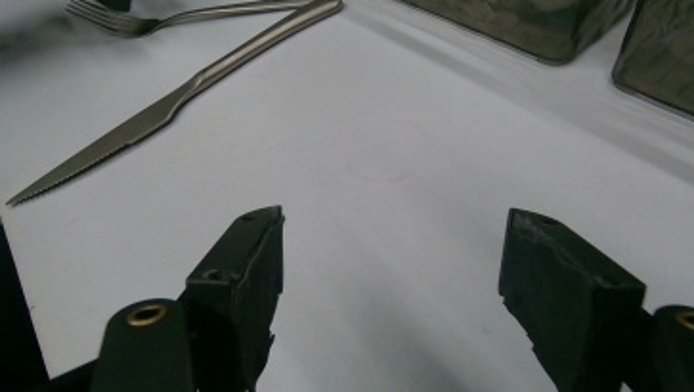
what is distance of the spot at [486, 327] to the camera roughly 5.5in
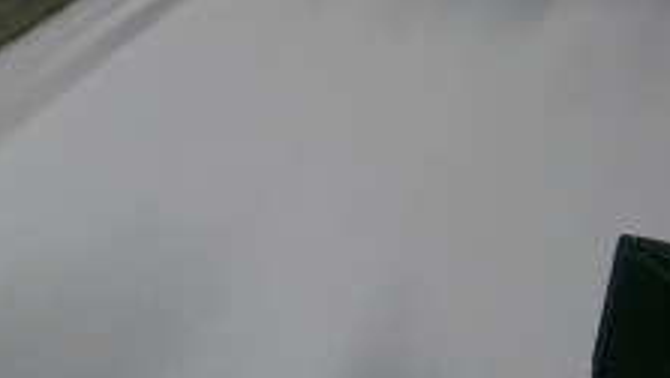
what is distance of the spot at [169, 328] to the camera roughly 6.2in
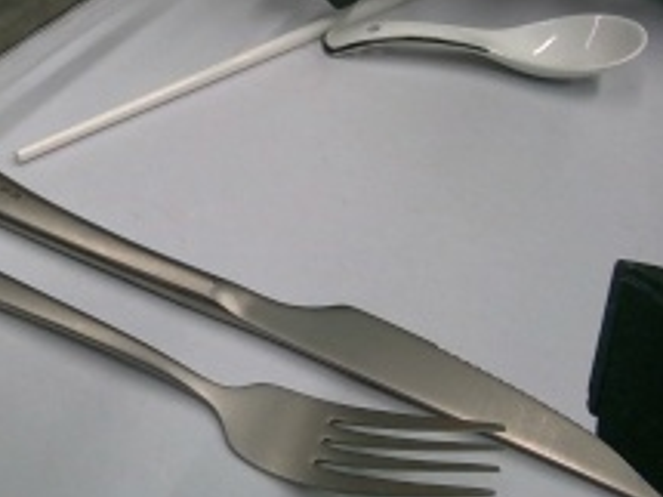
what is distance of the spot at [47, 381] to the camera roughly 6.2in
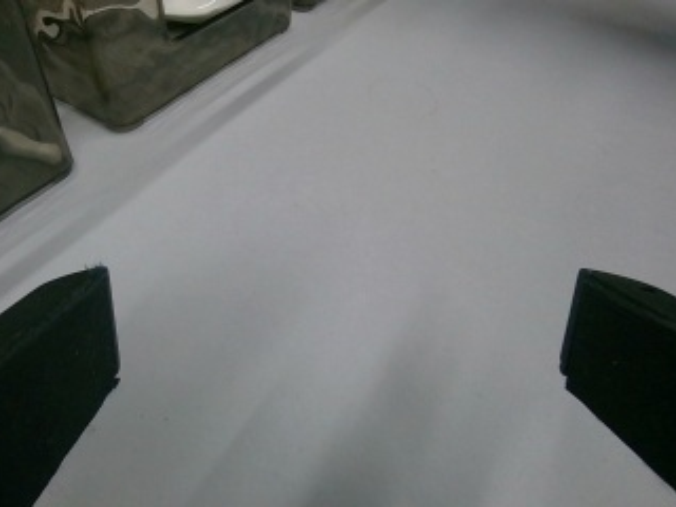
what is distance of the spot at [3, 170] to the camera roughly 6.4in
